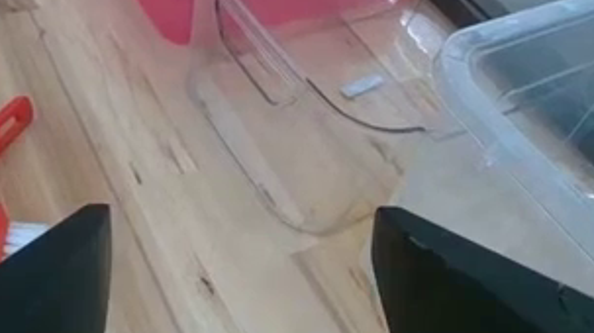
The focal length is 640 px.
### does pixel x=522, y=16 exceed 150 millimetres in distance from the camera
yes

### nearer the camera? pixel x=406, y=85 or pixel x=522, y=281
pixel x=522, y=281

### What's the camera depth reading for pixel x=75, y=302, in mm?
80 millimetres

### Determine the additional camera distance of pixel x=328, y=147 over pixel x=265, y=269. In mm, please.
68 millimetres

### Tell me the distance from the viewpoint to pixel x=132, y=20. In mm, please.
446 millimetres

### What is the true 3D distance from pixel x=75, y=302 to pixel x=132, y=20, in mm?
397 millimetres

